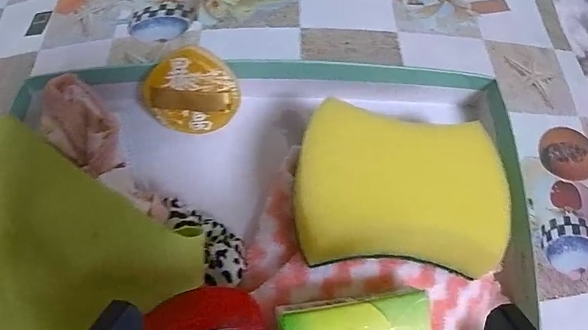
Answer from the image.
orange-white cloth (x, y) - 363,277
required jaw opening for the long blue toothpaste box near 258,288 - Not in view.
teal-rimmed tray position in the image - 504,140
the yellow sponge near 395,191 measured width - 2.5 in.
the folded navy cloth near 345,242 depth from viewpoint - Can't see any folded navy cloth.
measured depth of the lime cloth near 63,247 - 5.5 in.
